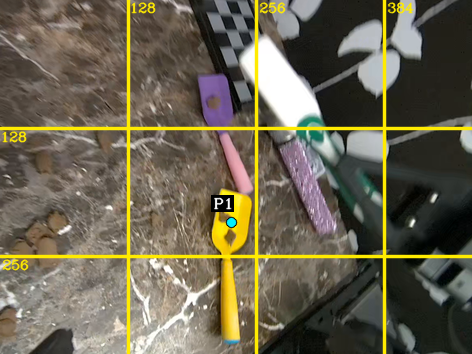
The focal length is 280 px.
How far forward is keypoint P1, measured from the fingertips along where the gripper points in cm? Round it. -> approx. 30 centimetres
